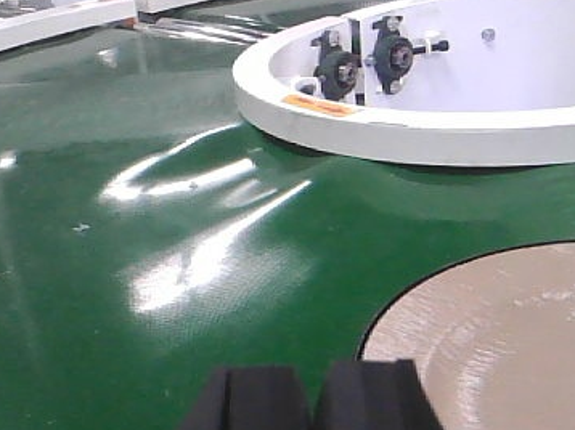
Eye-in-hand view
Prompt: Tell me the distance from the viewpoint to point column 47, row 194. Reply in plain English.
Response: Relative to the camera, point column 47, row 194 sits at a depth of 0.669 meters.

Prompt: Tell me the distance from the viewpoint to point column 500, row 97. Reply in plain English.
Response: Relative to the camera, point column 500, row 97 sits at a depth of 1.129 meters.

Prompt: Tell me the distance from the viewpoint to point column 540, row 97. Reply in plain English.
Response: Relative to the camera, point column 540, row 97 sits at a depth of 1.117 meters.

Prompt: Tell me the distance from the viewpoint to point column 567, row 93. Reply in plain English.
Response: Relative to the camera, point column 567, row 93 sits at a depth of 1.100 meters.

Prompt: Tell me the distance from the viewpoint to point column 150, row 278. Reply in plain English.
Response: Relative to the camera, point column 150, row 278 sits at a depth of 0.509 meters.

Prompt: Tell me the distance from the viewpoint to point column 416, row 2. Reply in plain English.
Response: Relative to the camera, point column 416, row 2 sits at a depth of 1.100 meters.

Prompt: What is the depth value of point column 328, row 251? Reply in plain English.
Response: The z-distance from the camera to point column 328, row 251 is 0.517 meters.

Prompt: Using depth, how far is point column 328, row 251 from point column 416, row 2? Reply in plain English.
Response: The real-world distance between point column 328, row 251 and point column 416, row 2 is approximately 0.682 meters.

